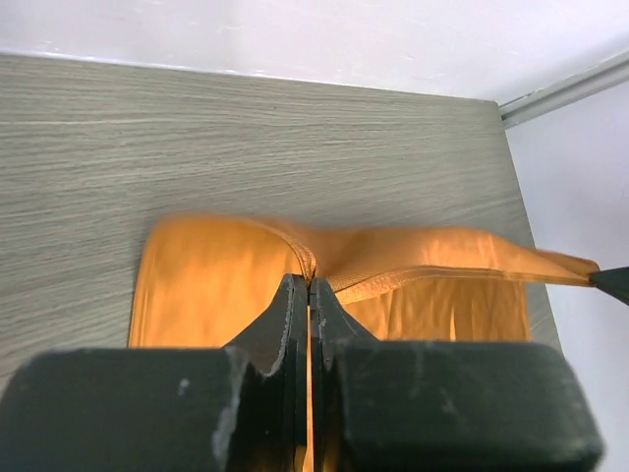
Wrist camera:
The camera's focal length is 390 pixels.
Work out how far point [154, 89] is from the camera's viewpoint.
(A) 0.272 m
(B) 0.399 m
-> A
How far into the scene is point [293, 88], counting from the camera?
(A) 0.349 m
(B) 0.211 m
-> A
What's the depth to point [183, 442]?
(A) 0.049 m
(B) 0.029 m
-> B
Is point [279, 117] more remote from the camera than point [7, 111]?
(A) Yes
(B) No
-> A
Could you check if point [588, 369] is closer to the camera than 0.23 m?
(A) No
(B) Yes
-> A
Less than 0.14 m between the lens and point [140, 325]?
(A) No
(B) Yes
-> A
